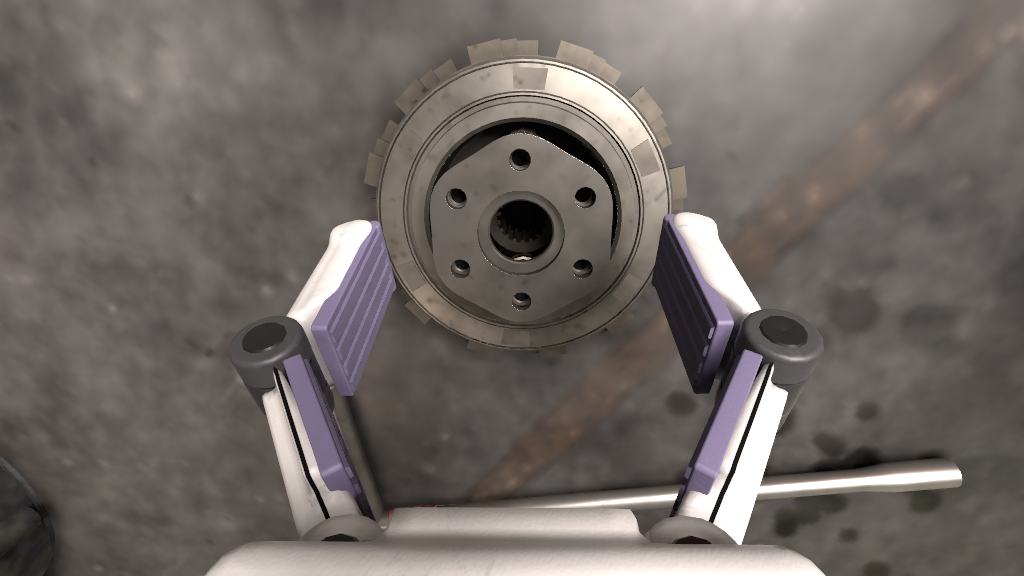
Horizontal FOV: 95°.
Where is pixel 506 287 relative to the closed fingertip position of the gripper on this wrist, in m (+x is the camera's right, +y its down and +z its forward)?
(-0.005, 0.007, 0.024)

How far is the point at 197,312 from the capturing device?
0.222 meters

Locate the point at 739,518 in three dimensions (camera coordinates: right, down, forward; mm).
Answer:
(36, 36, 74)

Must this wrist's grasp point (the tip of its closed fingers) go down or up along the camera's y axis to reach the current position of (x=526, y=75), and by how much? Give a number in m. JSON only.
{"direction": "up", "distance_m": 0.063}

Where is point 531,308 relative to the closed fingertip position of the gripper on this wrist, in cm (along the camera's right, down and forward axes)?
(0.4, 1.4, 2.7)

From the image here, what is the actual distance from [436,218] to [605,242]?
0.055 metres

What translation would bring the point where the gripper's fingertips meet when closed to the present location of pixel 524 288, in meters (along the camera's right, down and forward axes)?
(0.002, 0.007, 0.024)

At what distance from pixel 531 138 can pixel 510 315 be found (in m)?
0.059

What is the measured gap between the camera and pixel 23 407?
24.7 cm

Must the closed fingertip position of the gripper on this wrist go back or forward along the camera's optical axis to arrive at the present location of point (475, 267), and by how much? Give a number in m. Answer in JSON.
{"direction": "forward", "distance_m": 0.022}

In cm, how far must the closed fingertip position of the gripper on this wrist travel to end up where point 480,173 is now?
3.3

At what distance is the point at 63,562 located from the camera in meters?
0.288

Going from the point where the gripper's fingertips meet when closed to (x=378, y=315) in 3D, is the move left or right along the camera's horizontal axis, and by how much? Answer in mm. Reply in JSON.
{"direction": "left", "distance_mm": 40}

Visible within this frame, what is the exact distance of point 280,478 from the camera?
0.256m

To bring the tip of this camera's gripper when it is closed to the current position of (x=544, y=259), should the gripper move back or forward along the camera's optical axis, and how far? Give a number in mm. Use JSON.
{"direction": "forward", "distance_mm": 23}

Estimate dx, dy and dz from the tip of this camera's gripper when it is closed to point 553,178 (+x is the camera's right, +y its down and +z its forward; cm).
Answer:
(1.0, -2.7, 1.1)

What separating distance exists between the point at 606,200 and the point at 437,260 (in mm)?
58

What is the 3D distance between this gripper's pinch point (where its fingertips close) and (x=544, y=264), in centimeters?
2.5

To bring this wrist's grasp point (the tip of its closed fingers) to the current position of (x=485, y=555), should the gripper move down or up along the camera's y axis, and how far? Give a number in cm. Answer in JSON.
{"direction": "down", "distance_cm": 3.6}

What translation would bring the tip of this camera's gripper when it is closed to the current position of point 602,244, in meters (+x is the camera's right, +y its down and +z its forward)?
(0.027, -0.007, 0.017)
